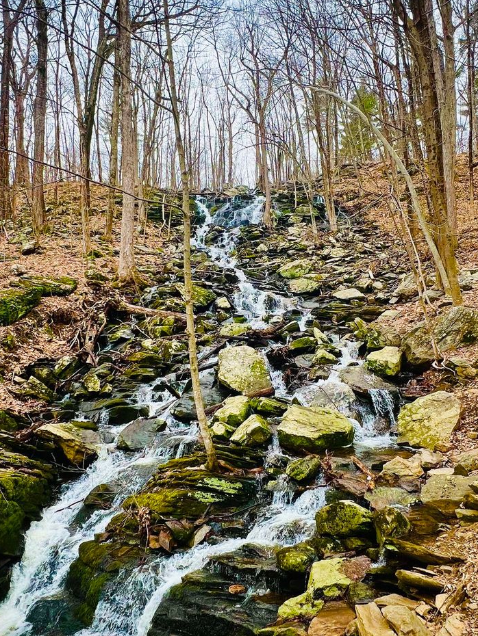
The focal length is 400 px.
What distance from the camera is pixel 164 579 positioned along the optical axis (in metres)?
4.19

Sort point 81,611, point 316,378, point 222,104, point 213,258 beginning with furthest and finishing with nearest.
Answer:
1. point 222,104
2. point 213,258
3. point 316,378
4. point 81,611

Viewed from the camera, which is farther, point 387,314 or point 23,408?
point 387,314

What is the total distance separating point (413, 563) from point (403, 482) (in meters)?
1.56

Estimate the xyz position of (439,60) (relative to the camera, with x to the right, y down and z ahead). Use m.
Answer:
(5.11, -6.58, 10.07)

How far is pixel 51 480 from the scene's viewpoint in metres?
5.73

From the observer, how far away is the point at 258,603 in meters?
3.76

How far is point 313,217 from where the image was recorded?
59.2 ft

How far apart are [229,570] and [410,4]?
914 centimetres

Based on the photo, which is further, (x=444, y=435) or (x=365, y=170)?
(x=365, y=170)

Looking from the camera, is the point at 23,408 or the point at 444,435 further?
the point at 23,408

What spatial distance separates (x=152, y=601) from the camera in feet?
13.2

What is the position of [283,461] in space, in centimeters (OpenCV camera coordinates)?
(63, 202, 576)

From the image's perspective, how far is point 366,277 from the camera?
13041mm

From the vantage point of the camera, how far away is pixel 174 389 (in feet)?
26.4

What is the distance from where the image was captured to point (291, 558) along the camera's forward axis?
3.99 m

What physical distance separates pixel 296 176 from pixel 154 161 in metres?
10.8

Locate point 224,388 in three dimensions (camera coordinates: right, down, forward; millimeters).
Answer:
(-290, 1373, 7922)

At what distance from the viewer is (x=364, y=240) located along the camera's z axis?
1709cm

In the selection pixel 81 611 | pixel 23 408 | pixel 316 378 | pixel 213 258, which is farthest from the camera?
pixel 213 258

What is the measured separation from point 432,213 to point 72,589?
8718 mm

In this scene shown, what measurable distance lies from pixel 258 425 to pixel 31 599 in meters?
3.42

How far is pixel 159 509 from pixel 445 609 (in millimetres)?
3272
